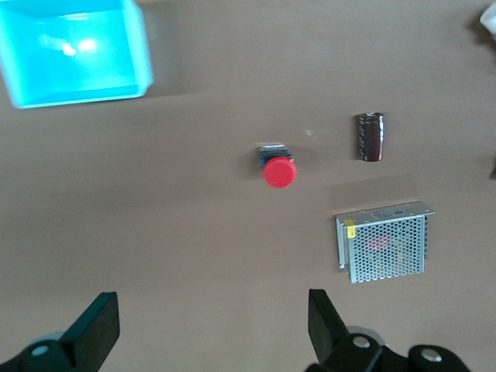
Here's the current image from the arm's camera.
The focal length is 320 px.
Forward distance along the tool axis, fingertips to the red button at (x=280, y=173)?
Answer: 22.0 centimetres
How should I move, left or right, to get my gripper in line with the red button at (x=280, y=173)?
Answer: right
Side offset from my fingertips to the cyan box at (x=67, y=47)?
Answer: 20.0 centimetres to the left
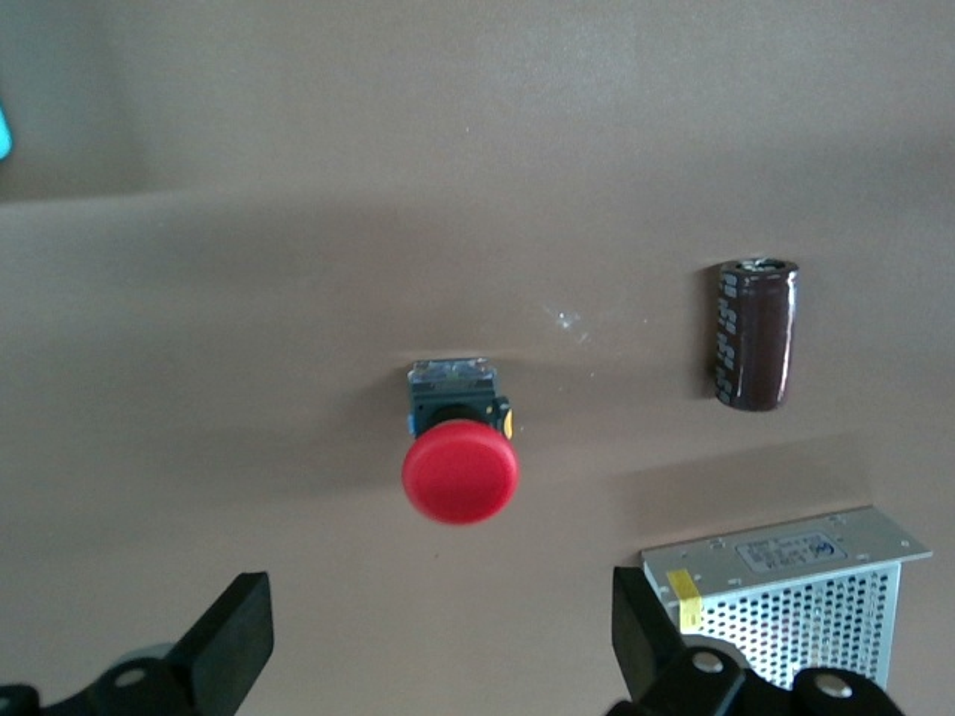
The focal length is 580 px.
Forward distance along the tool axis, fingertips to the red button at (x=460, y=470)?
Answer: 2.7 centimetres
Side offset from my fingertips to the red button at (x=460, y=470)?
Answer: 0.3 centimetres to the right
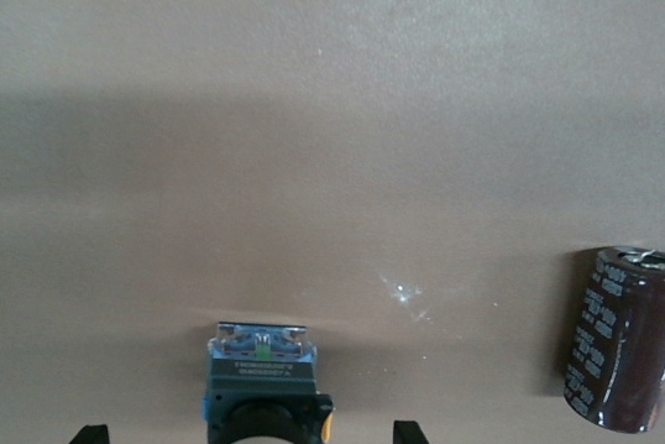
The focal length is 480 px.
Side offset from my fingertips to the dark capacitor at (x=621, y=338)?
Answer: 12.4 centimetres to the right
